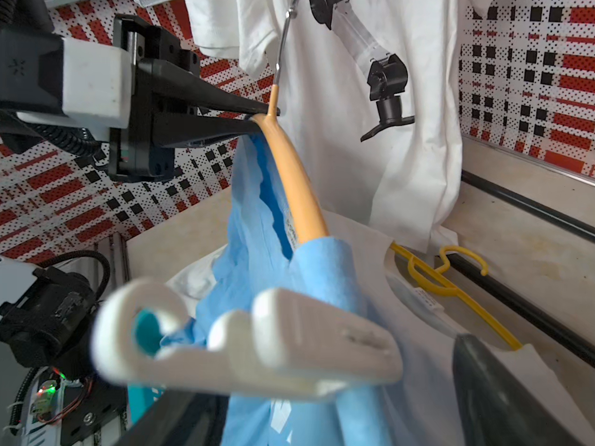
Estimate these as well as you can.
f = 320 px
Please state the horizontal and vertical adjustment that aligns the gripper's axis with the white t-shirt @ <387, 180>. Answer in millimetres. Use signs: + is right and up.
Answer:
(75, -134)
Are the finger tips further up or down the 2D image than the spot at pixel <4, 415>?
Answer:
up
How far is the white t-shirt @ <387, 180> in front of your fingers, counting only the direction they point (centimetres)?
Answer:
40
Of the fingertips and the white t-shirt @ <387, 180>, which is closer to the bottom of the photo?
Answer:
the fingertips
